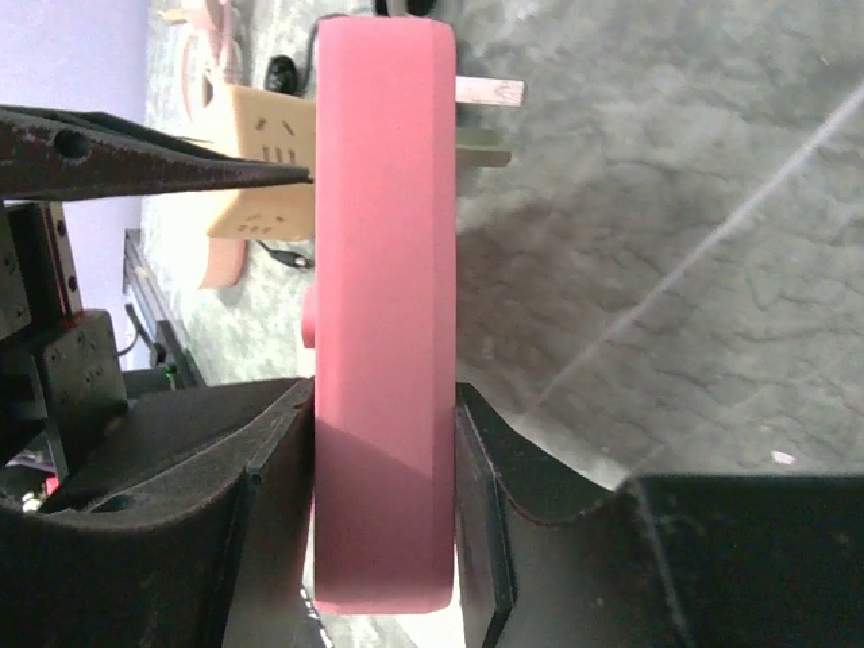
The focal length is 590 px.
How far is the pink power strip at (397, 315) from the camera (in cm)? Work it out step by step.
Physical size ≈ 2.9 cm
Opposite edges: (315, 315), (454, 315)
Apparent size = 454 - 315 = 139 px
Depth = focal length × physical size / apparent size = 590 × 2.9 / 139 = 12.3 cm
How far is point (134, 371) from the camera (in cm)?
54.3
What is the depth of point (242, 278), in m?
0.421
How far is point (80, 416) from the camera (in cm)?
19.6
